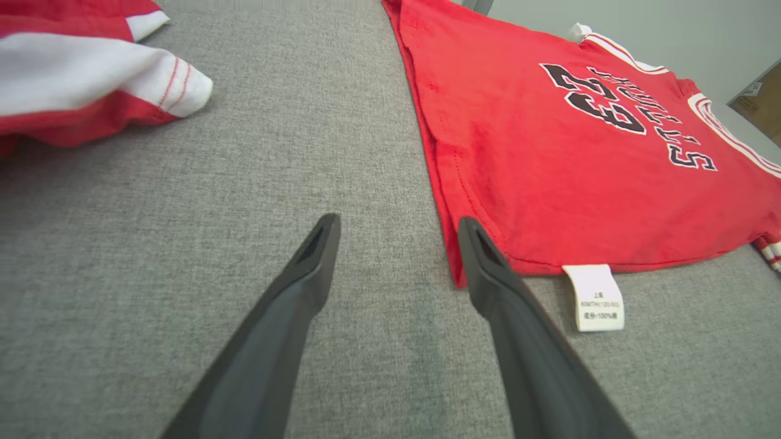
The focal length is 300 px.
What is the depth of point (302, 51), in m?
0.189
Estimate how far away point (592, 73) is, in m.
0.297
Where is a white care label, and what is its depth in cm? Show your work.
Position in the image: (598, 293)
Endpoints: (588, 265), (604, 330)
Apparent span = sqrt((604 - 588)^2 + (330 - 265)^2) = 67 px
Actual span: about 2.8 cm
Distance from the camera = focal length * actual span / apparent span = 300 * 2.8 / 67 = 12.5 cm
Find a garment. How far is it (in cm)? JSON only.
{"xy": [584, 154], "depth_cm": 19.7}
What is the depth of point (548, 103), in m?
0.225
